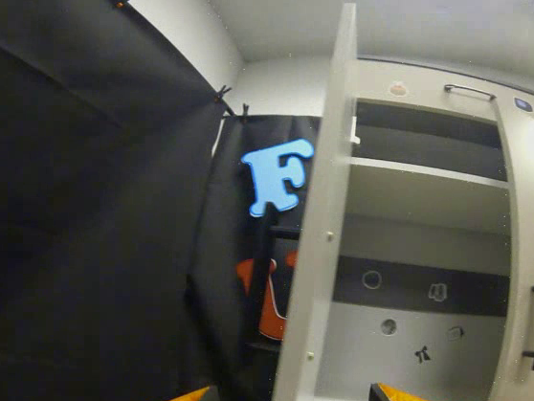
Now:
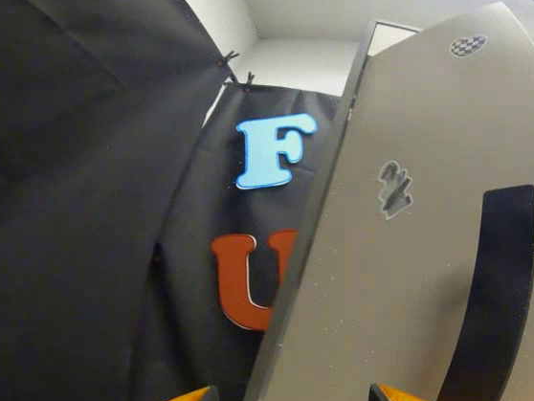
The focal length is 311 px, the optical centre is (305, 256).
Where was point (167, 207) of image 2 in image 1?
[190, 240]
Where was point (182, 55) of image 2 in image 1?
[178, 97]
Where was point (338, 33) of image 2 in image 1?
[317, 49]
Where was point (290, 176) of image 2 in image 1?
[297, 200]
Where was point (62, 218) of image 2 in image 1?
[99, 263]
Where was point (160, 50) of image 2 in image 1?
[158, 96]
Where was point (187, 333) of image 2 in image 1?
[225, 353]
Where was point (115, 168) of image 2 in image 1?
[138, 212]
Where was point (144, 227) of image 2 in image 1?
[172, 262]
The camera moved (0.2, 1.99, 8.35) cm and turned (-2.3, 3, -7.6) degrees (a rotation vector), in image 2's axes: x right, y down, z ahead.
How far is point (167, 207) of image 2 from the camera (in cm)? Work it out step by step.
In image 1: (190, 240)
Lens distortion: too large to triangulate
Depth by eye: about 87.0 cm
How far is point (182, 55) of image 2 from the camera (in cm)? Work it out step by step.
In image 1: (178, 97)
Lens distortion: too large to triangulate
Depth by eye: about 65.7 cm
